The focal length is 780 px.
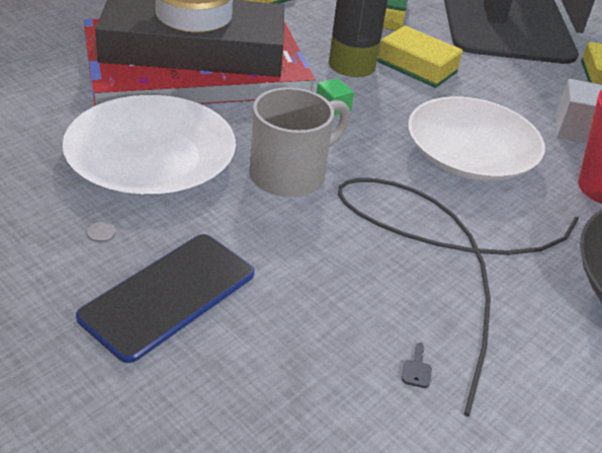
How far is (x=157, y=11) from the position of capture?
33.98 inches

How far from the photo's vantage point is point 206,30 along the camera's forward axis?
0.855m

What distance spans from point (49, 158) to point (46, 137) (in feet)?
0.121

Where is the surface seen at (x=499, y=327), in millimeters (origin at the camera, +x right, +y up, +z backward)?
(167, -85, -658)

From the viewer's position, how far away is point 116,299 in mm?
631

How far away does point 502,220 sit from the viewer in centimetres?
76.6

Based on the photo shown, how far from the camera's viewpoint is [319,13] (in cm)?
106.8

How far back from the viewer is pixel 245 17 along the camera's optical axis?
2.944ft

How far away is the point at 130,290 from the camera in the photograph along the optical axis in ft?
2.098

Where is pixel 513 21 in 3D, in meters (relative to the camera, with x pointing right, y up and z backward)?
(0.298, 0.286, -1.085)

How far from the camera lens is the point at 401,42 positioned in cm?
95.8

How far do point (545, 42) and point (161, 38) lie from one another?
0.524 meters

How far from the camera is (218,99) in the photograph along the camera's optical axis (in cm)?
87.4

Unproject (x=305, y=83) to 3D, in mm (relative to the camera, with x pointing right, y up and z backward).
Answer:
(5, 163, -891)
